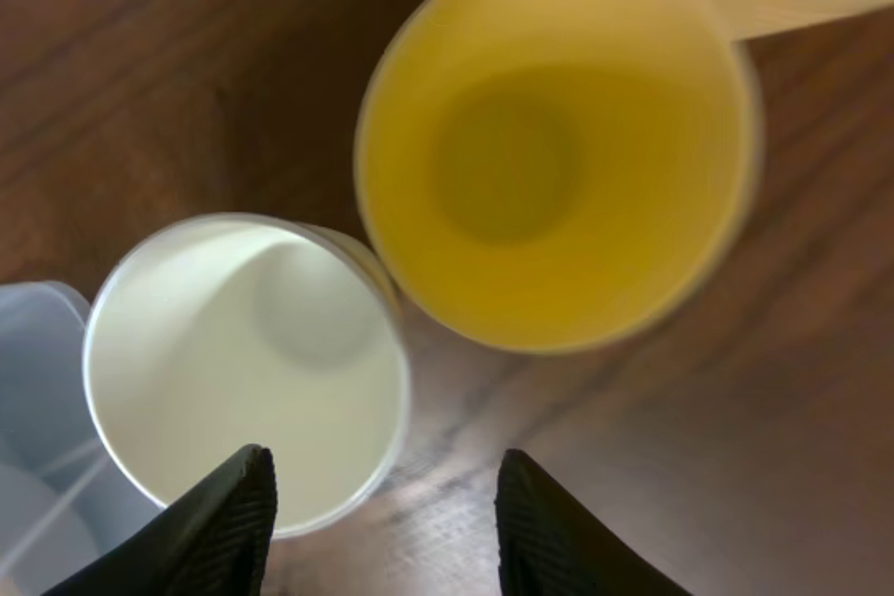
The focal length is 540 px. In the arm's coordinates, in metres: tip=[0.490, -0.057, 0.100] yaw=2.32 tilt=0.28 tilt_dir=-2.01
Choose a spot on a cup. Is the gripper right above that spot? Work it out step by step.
Cup: pixel (558, 134)
Going straight down, the gripper lands at: (411, 340)
Gap right in the image ~ 0.049 m
Gap up in the image ~ 0.073 m
Image right, in the arm's axes = (cos(yaw), sin(yaw)) = (cos(2.32), sin(2.32)) = (-0.681, 0.732)
Image up, in the arm's axes = (-sin(yaw), cos(yaw)) = (-0.732, -0.681)
Move = gap right * image right + gap up * image up = 0.049 * (-0.681, 0.732) + 0.073 * (-0.732, -0.681) = (-0.087, -0.014) m
New position = tip + move = (0.490, -0.057) + (-0.087, -0.014) = (0.403, -0.071) m
Distance to move = sqrt((-0.087)**2 + (-0.014)**2) = 0.088 m
Lined up (within 0.02 m)? 0.088 >= 0.02, so no
